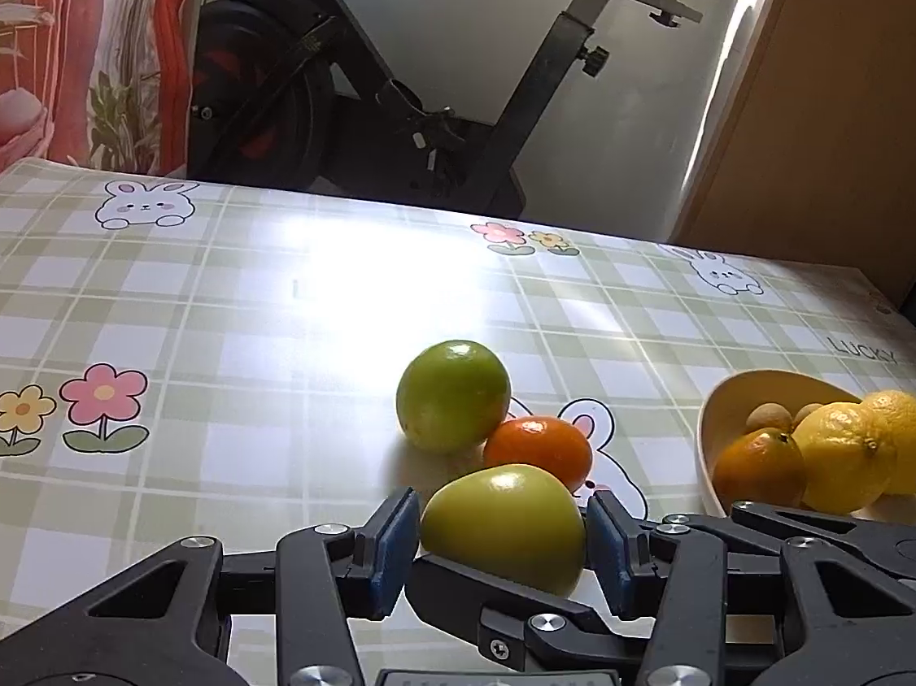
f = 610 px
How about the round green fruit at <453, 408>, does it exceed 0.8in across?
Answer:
Yes.
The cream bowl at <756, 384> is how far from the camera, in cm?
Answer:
Approx. 32.3cm.
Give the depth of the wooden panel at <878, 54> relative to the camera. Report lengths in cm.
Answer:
Approx. 52.0cm.
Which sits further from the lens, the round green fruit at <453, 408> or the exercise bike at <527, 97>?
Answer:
The exercise bike.
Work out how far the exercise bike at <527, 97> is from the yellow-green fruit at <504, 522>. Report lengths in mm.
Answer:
Approx. 941mm.
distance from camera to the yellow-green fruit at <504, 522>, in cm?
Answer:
Approx. 14.2cm.
